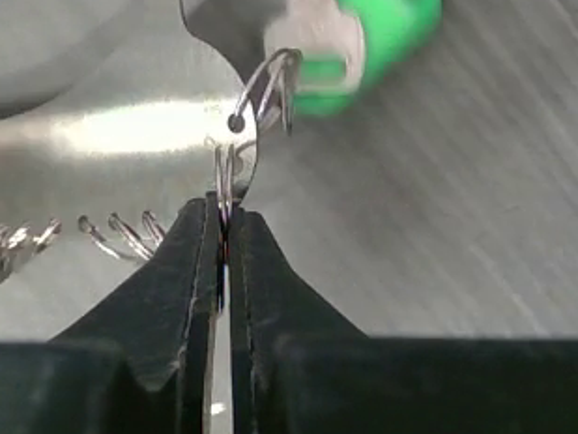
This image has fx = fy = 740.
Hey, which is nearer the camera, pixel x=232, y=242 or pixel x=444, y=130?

pixel x=232, y=242

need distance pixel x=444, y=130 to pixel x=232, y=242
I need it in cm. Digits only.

9

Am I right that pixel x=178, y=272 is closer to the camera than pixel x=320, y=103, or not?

Yes.

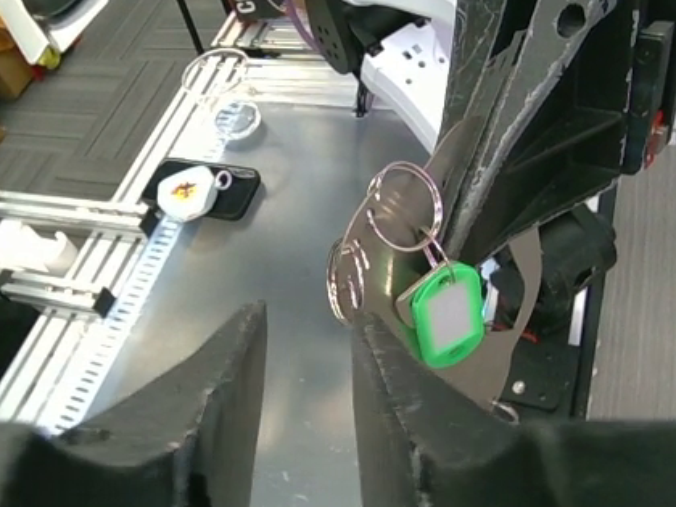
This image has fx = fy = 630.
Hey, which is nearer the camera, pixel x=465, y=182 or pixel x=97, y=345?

pixel x=465, y=182

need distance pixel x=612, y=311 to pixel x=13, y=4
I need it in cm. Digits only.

58

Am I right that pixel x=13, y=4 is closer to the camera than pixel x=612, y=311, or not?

Yes.

